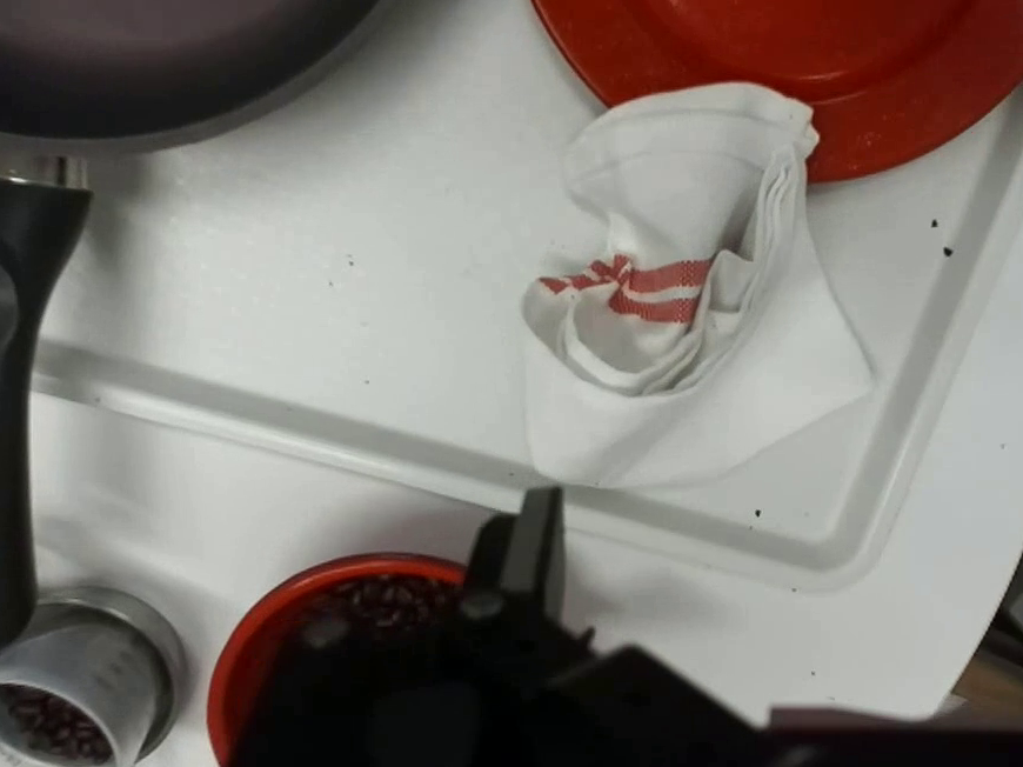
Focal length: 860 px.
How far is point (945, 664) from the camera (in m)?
0.474
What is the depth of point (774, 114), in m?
0.342
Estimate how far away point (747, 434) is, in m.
0.413
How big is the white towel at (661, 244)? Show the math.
Actual size ≈ 17.3 cm
Edge pixels: (629, 102), (715, 476)
Size in the image = √((715 - 629)² + (476 - 102)²) = 384 px
